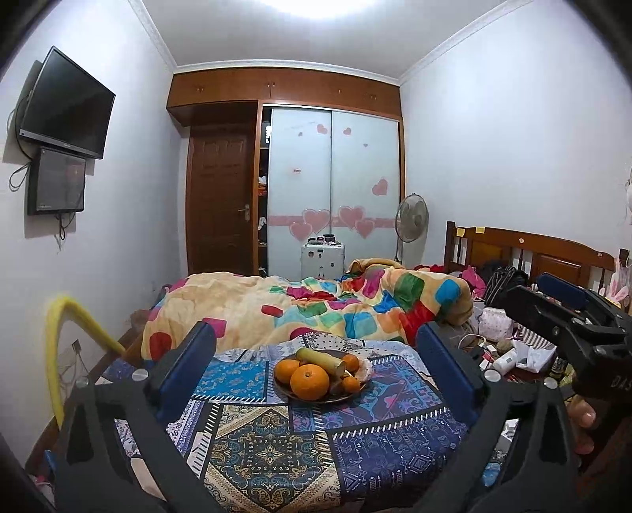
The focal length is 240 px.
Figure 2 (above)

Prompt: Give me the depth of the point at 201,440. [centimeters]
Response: ~25.9 cm

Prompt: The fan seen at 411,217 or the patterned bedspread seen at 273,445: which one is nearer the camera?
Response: the patterned bedspread

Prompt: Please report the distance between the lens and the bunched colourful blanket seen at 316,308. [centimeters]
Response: ~95.3 cm

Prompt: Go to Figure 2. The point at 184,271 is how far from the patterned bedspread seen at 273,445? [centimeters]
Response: ~292.5 cm

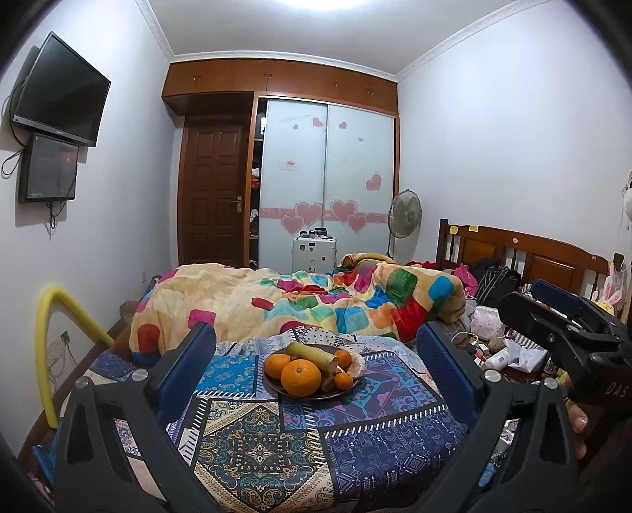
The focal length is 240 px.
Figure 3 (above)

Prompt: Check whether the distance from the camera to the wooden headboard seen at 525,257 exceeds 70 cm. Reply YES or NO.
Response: YES

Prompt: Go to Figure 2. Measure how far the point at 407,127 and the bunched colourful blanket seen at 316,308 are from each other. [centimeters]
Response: ~228.3 cm

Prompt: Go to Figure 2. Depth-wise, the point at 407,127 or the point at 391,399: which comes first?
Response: the point at 391,399

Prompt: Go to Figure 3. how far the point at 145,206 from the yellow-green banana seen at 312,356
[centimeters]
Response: ~226.0 cm

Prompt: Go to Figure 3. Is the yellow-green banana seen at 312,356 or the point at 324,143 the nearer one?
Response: the yellow-green banana seen at 312,356

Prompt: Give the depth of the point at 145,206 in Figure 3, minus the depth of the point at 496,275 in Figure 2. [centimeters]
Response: 80.0 cm

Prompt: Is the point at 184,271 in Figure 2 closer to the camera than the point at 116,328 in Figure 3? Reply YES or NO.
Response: NO

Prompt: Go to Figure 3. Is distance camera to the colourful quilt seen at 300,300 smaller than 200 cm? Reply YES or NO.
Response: YES

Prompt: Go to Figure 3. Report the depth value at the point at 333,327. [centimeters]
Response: ~76.4 cm

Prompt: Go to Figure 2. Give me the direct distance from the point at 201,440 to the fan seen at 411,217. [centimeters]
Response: ~204.9 cm

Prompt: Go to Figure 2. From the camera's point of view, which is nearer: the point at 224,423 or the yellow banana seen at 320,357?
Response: the point at 224,423

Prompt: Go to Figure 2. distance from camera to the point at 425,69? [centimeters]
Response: ~171.2 cm

